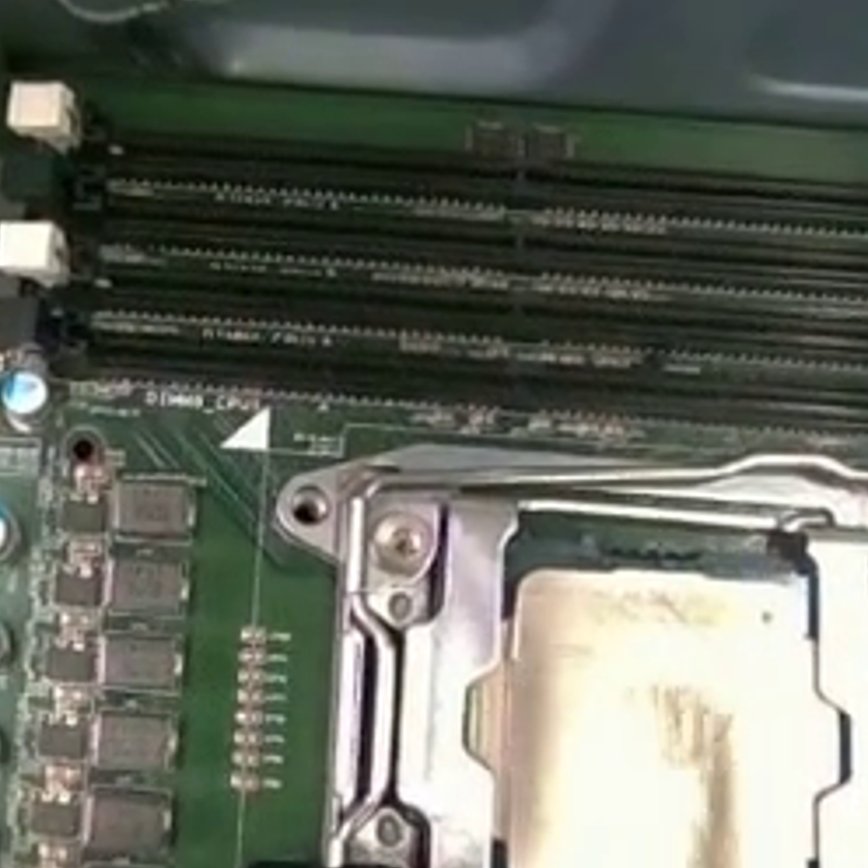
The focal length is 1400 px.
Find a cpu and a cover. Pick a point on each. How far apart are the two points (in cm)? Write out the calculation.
Cpu: pixel (642, 726), depth ≈ 18.1 cm
Cover: pixel (393, 694), depth ≈ 18.5 cm
Difference in the image plane ≈ 3.2 cm
Depth difference = 18.5 - 18.1 = 0.4 cm
Total distance = sqrt(difference in the image plane^2 + depth difference^2) = sqrt(3.2^2 + 0.4^2) = 3.2 cm
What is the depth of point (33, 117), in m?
0.187
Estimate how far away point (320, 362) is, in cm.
19.8
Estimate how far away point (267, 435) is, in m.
0.196
